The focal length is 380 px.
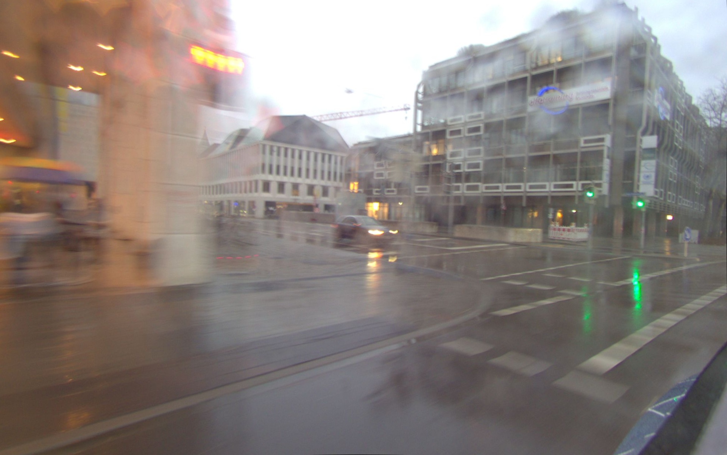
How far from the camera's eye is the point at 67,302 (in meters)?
6.67

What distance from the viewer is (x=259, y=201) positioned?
66.7 m

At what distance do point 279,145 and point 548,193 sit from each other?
152 feet

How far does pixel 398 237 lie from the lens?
74.9ft

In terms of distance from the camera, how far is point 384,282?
8531mm

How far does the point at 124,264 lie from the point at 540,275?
35.9 feet

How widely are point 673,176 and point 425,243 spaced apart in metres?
40.8

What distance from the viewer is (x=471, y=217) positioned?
5320 cm

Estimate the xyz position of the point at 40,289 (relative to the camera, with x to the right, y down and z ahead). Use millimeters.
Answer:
(-4990, 1003, 5892)

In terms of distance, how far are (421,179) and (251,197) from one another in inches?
1318

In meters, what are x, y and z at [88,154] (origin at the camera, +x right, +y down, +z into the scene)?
(-36.78, -9.06, 51.22)

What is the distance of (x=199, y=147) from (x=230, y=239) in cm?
1096

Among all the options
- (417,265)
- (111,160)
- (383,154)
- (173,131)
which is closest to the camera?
(173,131)

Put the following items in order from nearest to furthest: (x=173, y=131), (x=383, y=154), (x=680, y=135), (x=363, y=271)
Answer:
(x=173, y=131), (x=363, y=271), (x=383, y=154), (x=680, y=135)

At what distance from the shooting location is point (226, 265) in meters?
9.96

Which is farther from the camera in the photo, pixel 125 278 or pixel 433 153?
pixel 433 153

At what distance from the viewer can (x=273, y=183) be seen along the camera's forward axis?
6820 cm

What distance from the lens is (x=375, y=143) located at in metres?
10.8

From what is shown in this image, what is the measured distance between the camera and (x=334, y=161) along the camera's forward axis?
7633 cm

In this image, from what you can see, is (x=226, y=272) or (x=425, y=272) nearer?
(x=226, y=272)

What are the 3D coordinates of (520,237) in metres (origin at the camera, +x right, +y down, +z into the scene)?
(9.36, 0.81, 21.71)

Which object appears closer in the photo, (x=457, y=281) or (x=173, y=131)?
(x=173, y=131)

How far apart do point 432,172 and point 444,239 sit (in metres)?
32.5
